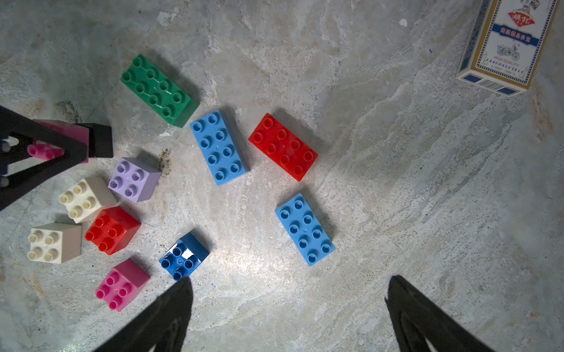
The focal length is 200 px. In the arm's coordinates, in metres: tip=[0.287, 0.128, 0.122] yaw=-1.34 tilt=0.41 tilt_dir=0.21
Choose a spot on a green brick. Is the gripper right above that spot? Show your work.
Green brick: at (143, 77)
Going straight down, the gripper lands at: (287, 224)
Offset right in the image ≈ -0.138 m
Offset up in the image ≈ 0.131 m
Image right, in the arm's axes = (cos(yaw), sin(yaw)) = (cos(-1.34), sin(-1.34)) = (0.229, -0.973)
Image up, in the arm's axes = (-sin(yaw), cos(yaw)) = (0.973, 0.229)
Move = offset right * image right + offset up * image up = -0.138 * (0.229, -0.973) + 0.131 * (0.973, 0.229) = (0.096, 0.164) m
Goal = tip + move = (0.287, 0.128) + (0.096, 0.164) = (0.383, 0.292) m
Distance to move = sqrt(0.096^2 + 0.164^2) = 0.190 m
Lined up (within 0.02 m)? 0.190 >= 0.02, so no
